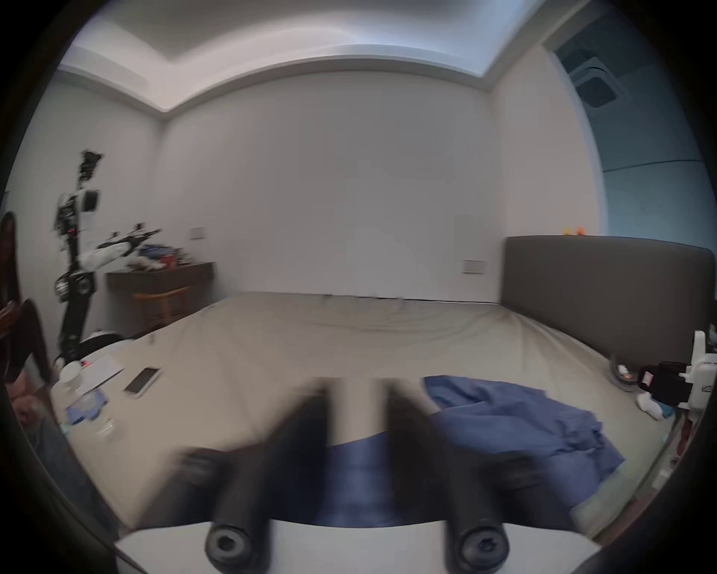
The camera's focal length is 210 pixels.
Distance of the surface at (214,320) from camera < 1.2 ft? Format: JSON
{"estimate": false}
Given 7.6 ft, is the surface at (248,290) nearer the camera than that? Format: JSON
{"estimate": true}
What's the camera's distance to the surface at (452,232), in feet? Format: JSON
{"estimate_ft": 4.4}
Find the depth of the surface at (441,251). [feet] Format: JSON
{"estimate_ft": 4.5}
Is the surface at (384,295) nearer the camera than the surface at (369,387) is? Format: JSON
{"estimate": false}
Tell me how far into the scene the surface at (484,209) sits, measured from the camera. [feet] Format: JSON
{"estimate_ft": 4.3}
